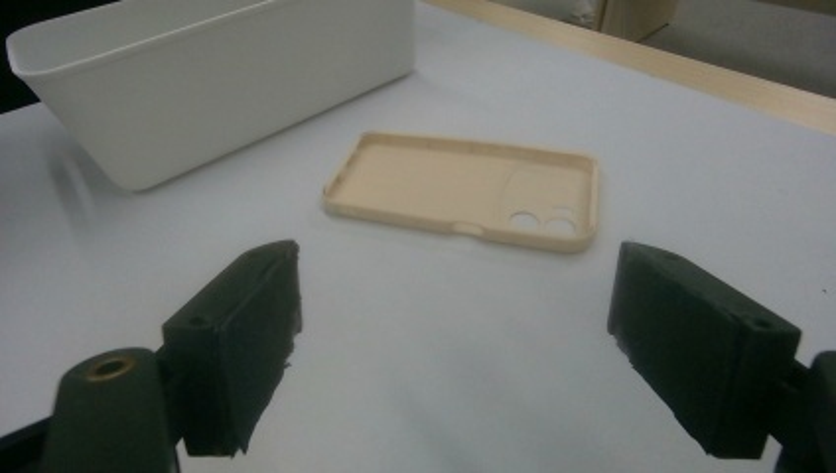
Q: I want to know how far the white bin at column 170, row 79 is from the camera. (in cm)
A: About 27.0 centimetres
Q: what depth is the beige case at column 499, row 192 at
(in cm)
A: About 27.6 centimetres
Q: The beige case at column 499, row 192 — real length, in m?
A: About 0.169 metres
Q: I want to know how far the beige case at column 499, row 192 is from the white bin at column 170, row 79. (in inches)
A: About 8.7 inches
